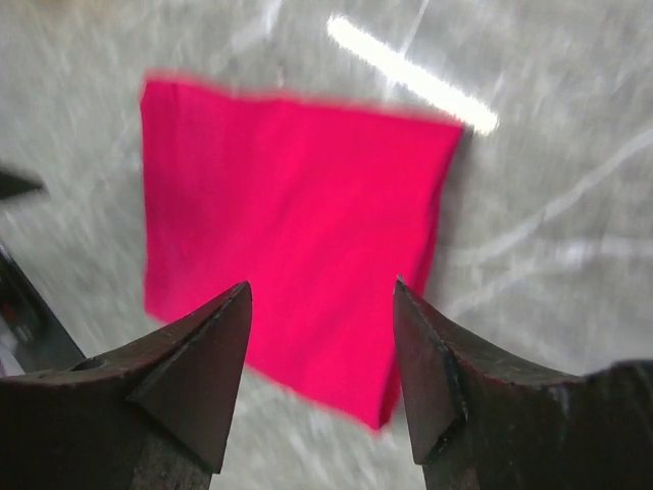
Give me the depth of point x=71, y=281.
48.6 centimetres
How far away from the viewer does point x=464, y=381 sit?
6.6 centimetres
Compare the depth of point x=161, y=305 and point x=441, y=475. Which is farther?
Point x=161, y=305
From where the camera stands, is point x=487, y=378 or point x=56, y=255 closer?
Point x=487, y=378
